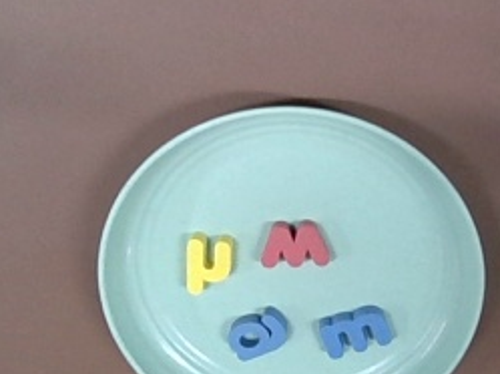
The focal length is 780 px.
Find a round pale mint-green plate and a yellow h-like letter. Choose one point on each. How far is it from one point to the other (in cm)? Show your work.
Round pale mint-green plate: at (241, 171), depth ≈ 40.3 cm
Yellow h-like letter: at (201, 272), depth ≈ 41.5 cm
Offset in the image plane ≈ 5.9 cm
Depth offset = 41.5 - 40.3 = 1.2 cm
Straight-line distance = √(offset in the image plane² + depth offset²) = √(5.9² + 1.2²) = 6.0 cm
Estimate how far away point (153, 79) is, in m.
0.39
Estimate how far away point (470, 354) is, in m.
0.45
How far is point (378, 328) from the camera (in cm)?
42.9
